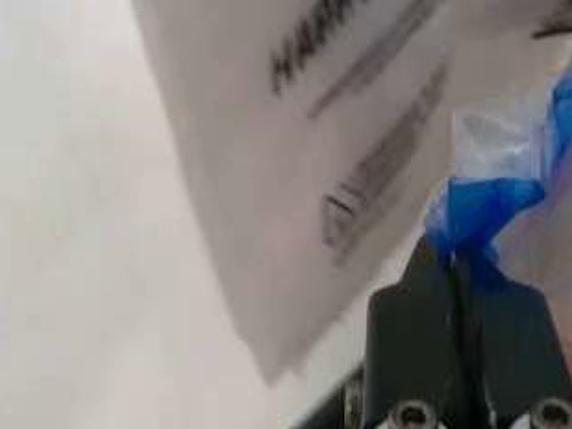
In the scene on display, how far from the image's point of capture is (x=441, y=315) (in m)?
0.113

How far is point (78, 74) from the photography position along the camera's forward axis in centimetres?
28.6

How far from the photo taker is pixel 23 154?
29.0 centimetres

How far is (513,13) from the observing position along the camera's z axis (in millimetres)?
340

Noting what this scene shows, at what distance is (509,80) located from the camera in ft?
1.182

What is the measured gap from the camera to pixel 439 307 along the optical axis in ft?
0.375

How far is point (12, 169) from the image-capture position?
291mm

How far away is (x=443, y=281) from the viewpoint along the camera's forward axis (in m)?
0.121
